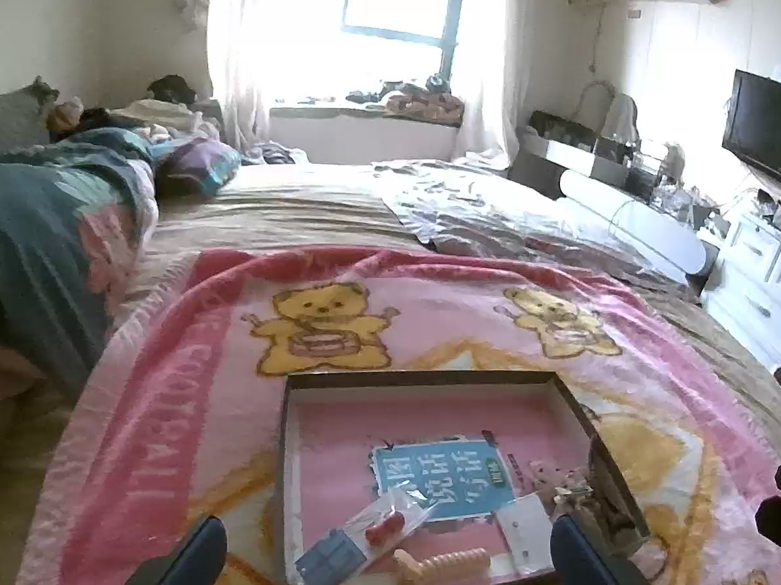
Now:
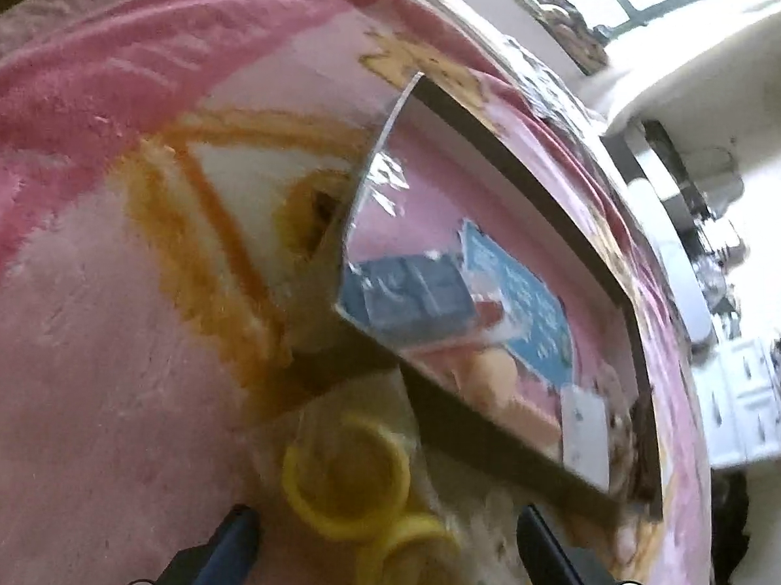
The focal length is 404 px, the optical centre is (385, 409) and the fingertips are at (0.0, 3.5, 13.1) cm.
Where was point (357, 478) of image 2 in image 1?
out of view
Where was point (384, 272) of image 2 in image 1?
[306, 562]
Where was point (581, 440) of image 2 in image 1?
[524, 540]
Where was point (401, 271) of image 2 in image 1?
[315, 555]
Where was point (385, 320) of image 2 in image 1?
out of view
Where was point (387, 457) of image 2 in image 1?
out of view
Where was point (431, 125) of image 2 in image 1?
[317, 395]
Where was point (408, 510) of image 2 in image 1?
out of view
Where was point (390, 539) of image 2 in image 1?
out of view
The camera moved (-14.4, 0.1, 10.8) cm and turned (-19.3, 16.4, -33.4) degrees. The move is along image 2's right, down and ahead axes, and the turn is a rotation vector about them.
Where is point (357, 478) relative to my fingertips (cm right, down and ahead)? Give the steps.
Same point in image 1: out of view, so can't triangulate
Depth ≈ 11.6 cm
Right of the camera = (x - centre x) × depth / focal length = (357 - 385) × 11.6 / 404 = -0.8 cm
Down from the camera = (y - centre y) × depth / focal length = (478 - 409) × 11.6 / 404 = 2.0 cm
Offset = (right, down, depth) - fingertips = (-0.8, 2.0, 11.6) - (0.0, 3.5, 13.1) = (-0.8, -1.5, -1.5) cm
Between the fingers? maybe
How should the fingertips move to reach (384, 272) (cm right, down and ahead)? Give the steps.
Same point in image 1: (306, 562)
Lens distortion: too large to triangulate
Depth ≈ 13.0 cm
Right of the camera ≈ 0.0 cm
Down from the camera ≈ -4.6 cm
Offset = (right, down, depth) - fingertips = (0.0, -4.6, 13.0) - (0.0, 3.5, 13.1) = (0.0, -8.1, -0.1) cm
Between the fingers? no
